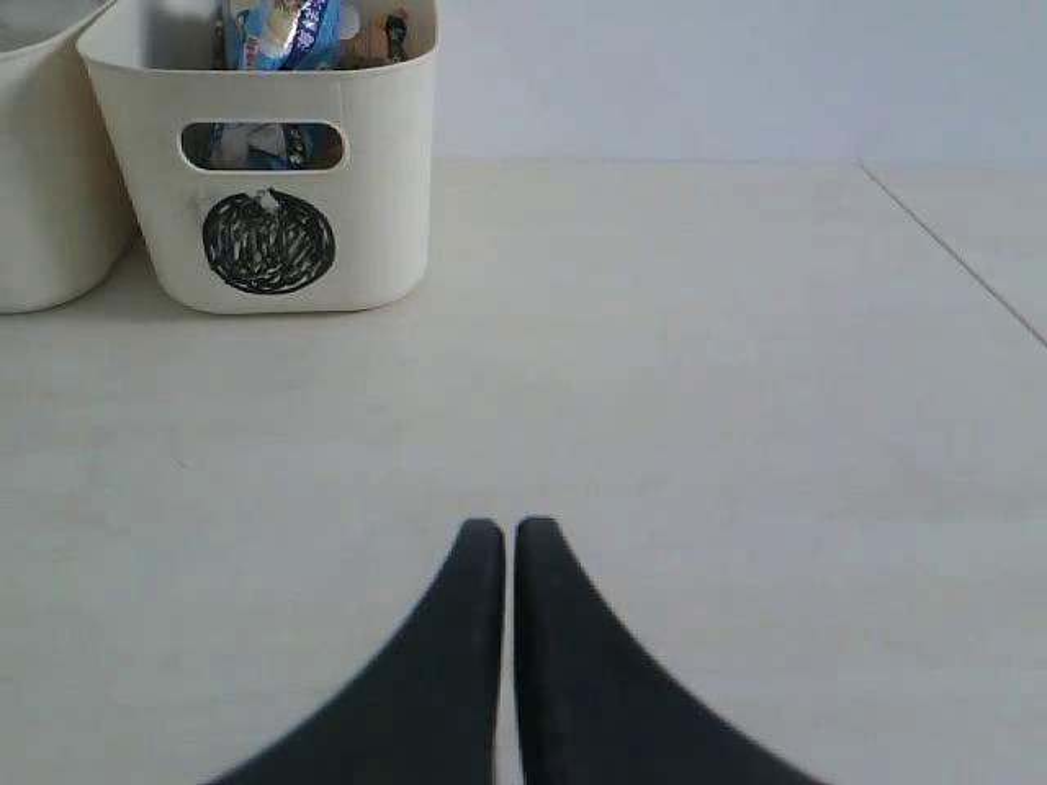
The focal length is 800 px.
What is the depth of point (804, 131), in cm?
66.1
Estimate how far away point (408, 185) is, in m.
0.439
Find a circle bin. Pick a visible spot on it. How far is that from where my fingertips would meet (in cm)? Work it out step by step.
Where the fingertips would meet: at (517, 571), depth ≈ 12.0 cm
Circle bin: at (332, 237), depth ≈ 43.6 cm
Ahead = object depth − fingertip depth = 43.6 − 12.0 = 31.6 cm
Right of the fingertips ≈ -10.1 cm
Down from the fingertips ≈ -9.6 cm
Distance = √(ahead² + right² + down²) = √(31.6² + (-10.1)² + (-9.6)²) = 34.5 cm
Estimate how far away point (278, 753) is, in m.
0.062
